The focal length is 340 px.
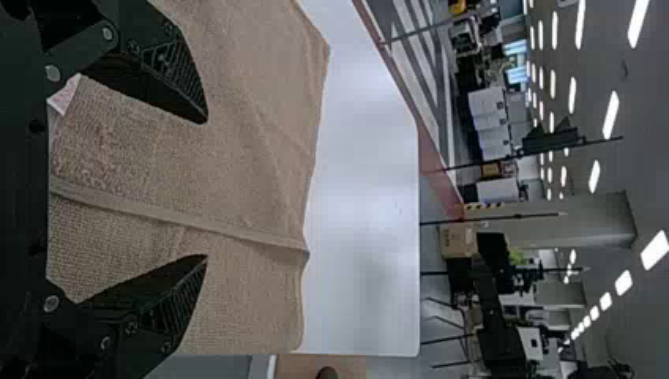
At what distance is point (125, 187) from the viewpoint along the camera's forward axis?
8.64 inches

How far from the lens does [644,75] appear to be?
4.20 m

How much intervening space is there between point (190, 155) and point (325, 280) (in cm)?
24.7

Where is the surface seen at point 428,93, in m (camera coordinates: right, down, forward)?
(1.426, -1.433, 5.196)

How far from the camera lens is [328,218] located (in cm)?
46.7

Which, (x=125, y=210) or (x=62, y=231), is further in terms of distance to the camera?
(x=125, y=210)

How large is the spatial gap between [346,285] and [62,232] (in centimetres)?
36.1

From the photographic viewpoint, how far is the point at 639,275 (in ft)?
15.50

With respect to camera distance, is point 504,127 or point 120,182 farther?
point 504,127

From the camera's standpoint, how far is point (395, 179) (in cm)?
74.1

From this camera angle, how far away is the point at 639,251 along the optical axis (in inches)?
184.20

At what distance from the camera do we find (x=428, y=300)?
372.9 cm

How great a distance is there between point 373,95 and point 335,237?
0.33 meters

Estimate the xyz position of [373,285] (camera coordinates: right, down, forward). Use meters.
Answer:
(0.064, 0.161, 0.567)

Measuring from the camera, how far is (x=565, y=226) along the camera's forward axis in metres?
5.32

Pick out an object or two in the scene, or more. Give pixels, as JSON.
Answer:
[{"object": "small pale tag", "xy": [65, 95]}]

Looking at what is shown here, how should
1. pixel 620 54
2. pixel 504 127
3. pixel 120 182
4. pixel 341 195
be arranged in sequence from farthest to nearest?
pixel 504 127 → pixel 620 54 → pixel 341 195 → pixel 120 182

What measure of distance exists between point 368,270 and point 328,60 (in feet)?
1.11
